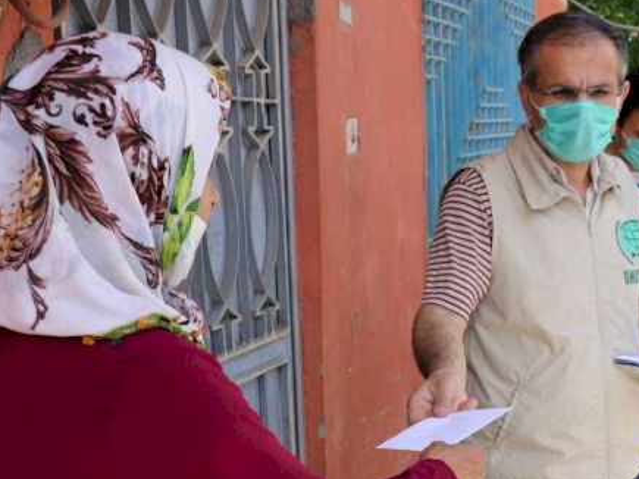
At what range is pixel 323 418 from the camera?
3134 mm

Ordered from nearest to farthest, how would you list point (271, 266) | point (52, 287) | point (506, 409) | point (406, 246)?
point (52, 287)
point (506, 409)
point (271, 266)
point (406, 246)

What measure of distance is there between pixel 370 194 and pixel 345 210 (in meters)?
0.26

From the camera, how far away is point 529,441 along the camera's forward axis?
2.47 metres

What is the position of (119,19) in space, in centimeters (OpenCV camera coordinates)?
(-40, -44, 244)

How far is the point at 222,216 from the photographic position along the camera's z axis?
274cm

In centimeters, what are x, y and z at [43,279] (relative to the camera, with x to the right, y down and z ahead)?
(-32, 5, 139)

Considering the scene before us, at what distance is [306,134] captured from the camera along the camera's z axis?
3.10 meters

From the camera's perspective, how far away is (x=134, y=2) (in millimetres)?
2481

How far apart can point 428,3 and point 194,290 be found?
208 centimetres

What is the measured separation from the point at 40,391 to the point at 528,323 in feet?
4.30

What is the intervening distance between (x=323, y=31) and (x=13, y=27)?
4.40 ft

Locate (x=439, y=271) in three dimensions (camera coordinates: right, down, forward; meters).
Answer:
(0.25, 0.06, 2.45)

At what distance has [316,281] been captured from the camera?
312 cm

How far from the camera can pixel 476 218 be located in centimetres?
249

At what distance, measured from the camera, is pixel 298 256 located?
3.13 meters

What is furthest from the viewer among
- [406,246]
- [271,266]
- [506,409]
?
[406,246]

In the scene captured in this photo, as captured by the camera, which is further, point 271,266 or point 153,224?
point 271,266

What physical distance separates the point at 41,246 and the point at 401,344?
2599mm

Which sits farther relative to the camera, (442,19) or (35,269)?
(442,19)

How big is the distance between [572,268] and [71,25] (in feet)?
3.69

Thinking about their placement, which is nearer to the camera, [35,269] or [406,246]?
[35,269]

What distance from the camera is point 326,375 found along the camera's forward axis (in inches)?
124
